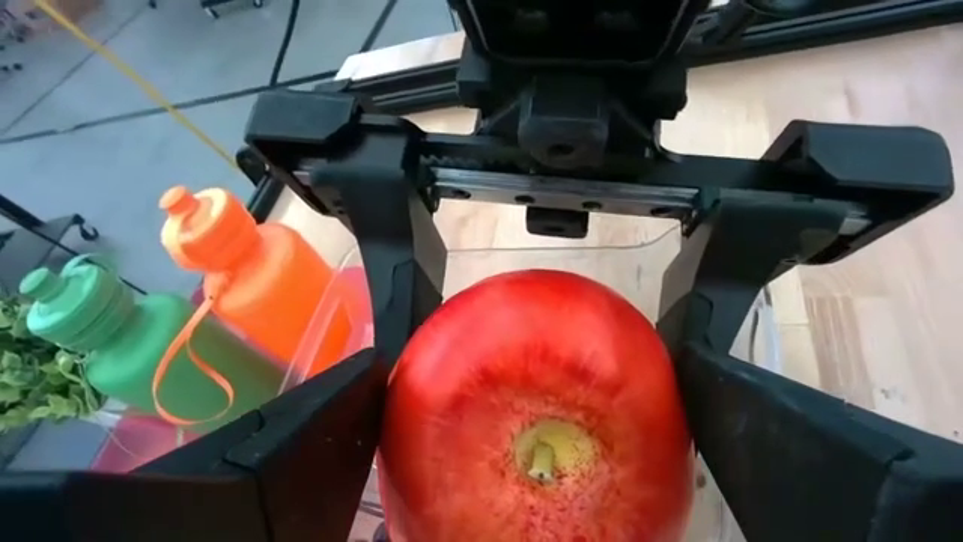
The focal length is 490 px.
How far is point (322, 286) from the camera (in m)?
0.34
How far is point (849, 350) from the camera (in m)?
0.28
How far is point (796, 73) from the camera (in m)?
0.39
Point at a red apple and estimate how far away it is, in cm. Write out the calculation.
Location: (536, 452)
Edges: (385, 406), (680, 406)
Apparent span = 680 - 385 = 295 px
Actual span: about 5.8 cm
Depth = focal length * actual span / apparent span = 490 * 5.8 / 295 = 9.6 cm
